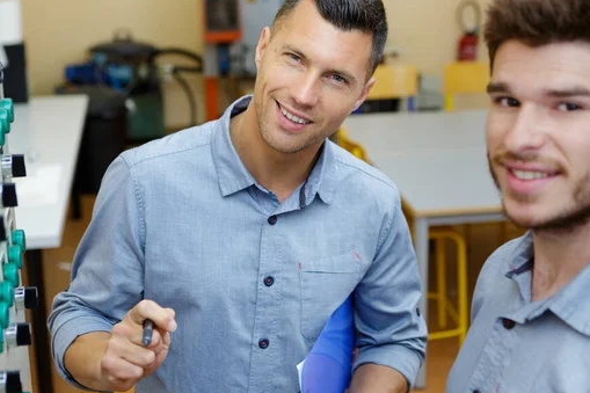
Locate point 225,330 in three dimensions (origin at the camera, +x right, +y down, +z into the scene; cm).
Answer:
(-13, 25, 142)

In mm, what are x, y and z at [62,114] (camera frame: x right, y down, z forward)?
(-1292, -456, 4189)

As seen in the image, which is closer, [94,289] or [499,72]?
[499,72]

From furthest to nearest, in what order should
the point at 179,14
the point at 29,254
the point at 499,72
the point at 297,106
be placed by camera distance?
the point at 179,14 → the point at 29,254 → the point at 297,106 → the point at 499,72

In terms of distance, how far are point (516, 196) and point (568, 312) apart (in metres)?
0.17

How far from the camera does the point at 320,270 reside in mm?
1464

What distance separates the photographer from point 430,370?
3324mm

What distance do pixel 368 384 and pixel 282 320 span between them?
0.22m

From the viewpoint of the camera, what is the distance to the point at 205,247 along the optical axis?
4.68 feet

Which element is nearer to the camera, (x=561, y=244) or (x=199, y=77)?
(x=561, y=244)

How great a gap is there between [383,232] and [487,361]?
438 mm

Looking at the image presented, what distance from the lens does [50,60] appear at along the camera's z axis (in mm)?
5830

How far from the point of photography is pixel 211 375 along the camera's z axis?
4.71 ft

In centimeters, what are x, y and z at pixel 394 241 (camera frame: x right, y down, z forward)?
(20, 9, 154)

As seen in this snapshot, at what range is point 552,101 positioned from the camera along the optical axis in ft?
3.07

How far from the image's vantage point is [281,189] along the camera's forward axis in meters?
1.48

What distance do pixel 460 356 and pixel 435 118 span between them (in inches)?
130

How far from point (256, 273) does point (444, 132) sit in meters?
2.86

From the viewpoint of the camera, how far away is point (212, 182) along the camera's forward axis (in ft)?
4.75

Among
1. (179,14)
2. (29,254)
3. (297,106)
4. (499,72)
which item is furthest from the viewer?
(179,14)

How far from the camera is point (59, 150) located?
11.3 ft

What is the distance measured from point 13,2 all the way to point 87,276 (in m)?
2.98

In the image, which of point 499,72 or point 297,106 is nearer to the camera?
point 499,72
